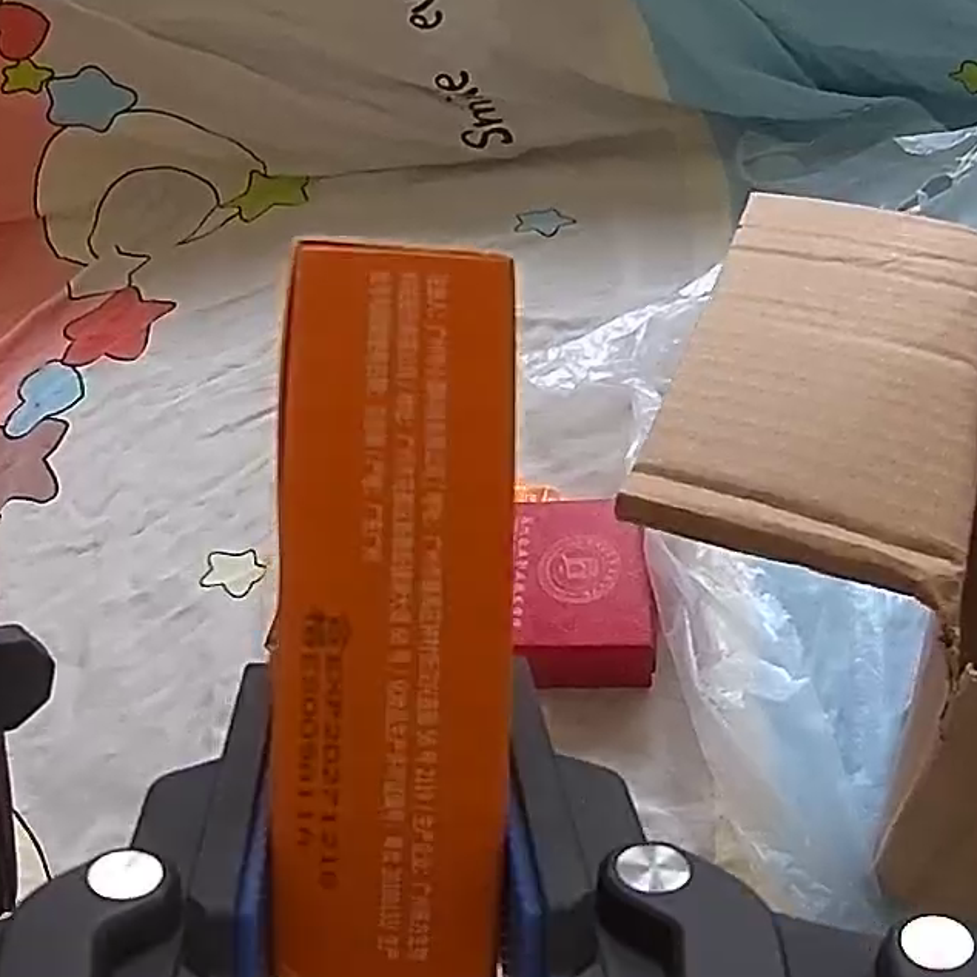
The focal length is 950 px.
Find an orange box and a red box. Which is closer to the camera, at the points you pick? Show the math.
Orange box: pixel (395, 615), depth: about 8.8 cm
Red box: pixel (580, 600), depth: about 33.9 cm
Compare the depths: 8.8 < 33.9
Closer: orange box
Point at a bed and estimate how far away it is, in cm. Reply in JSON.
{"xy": [327, 28], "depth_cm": 55.4}
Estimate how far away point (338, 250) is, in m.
0.091
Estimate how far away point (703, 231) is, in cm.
50.7
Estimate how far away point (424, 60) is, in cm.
55.1
